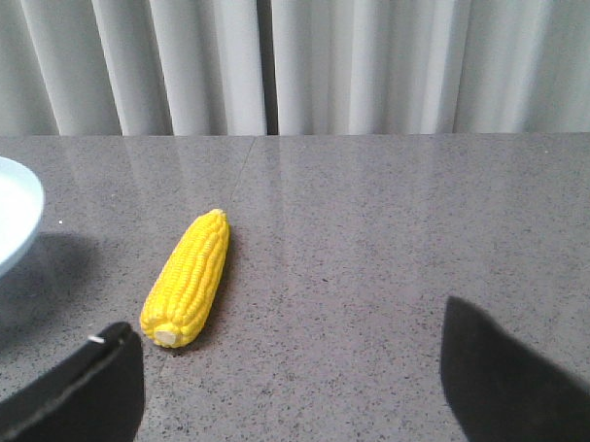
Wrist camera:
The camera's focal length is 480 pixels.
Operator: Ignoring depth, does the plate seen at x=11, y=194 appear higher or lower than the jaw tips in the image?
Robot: higher
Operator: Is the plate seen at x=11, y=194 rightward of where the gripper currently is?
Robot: no
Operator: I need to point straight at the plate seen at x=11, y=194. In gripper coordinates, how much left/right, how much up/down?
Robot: left: 25.7 cm and down: 6.1 cm
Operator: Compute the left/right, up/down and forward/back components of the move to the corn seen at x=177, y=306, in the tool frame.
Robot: left: 8.8 cm, down: 11.9 cm and forward: 22.4 cm
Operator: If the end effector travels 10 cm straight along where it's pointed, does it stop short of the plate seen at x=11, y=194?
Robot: yes
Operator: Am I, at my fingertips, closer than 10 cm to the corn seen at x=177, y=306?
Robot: no
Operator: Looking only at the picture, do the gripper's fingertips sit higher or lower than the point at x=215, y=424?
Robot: higher
